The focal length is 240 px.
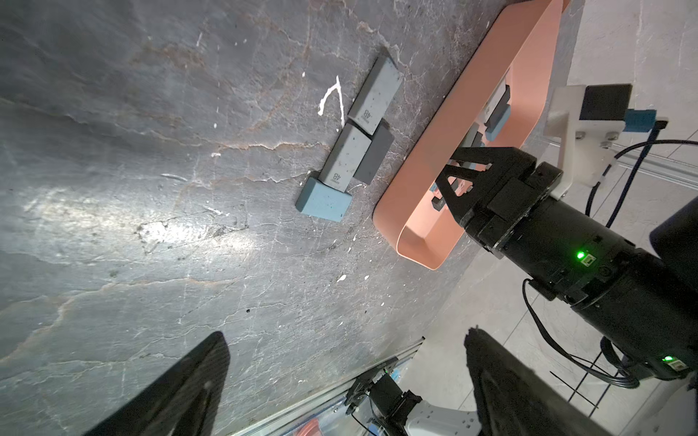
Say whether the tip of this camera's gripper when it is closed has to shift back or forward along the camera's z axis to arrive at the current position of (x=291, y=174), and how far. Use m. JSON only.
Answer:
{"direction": "forward", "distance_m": 0.072}

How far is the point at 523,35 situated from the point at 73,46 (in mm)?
295

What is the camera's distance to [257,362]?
242 millimetres

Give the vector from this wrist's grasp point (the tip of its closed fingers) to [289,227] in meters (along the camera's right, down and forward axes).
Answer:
(-0.045, -0.037, 0.093)

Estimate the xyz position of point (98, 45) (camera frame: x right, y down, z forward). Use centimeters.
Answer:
(-8.9, -5.5, 8.7)

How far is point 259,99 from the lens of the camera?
0.13m

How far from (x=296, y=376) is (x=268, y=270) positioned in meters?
0.20

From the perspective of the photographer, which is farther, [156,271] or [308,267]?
[308,267]

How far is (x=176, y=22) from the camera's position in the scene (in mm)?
97

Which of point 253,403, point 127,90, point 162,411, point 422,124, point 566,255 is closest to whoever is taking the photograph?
point 162,411

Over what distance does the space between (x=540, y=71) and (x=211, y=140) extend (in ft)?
1.21

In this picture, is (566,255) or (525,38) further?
(525,38)

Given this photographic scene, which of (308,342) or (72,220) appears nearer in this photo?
(72,220)

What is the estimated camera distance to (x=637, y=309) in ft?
0.48

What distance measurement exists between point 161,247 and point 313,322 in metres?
0.19

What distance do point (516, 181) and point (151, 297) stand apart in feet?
0.81

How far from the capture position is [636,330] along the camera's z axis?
150mm

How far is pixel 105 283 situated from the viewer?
0.12 m

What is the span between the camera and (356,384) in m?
0.50

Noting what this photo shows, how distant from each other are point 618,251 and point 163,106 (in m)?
0.26

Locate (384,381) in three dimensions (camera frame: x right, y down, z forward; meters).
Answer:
(0.081, 0.364, 0.549)

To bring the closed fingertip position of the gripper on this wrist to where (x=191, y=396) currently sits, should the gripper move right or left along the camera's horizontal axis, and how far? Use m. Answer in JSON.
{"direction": "left", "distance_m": 0.049}

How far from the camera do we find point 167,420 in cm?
6.6

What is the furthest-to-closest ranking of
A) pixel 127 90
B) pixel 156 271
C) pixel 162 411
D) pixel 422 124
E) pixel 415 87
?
pixel 422 124 > pixel 415 87 > pixel 156 271 > pixel 127 90 > pixel 162 411

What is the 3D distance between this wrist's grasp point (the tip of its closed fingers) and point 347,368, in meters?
0.40

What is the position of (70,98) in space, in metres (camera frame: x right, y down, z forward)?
(-0.101, -0.037, 0.089)

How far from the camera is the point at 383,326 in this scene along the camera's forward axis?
45.5cm
